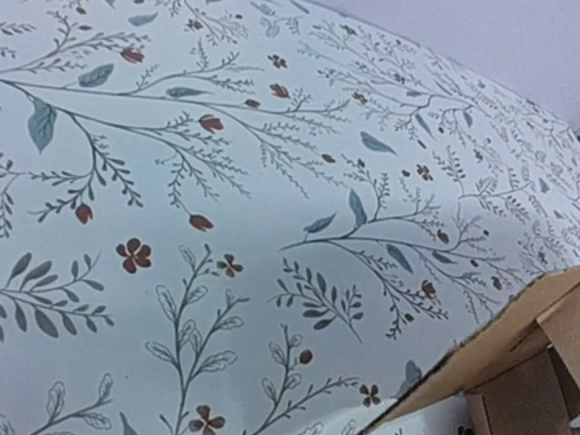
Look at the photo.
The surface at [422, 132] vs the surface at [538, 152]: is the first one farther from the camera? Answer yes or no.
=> no
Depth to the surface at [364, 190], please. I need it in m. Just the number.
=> 0.295
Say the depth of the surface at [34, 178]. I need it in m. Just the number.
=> 0.190
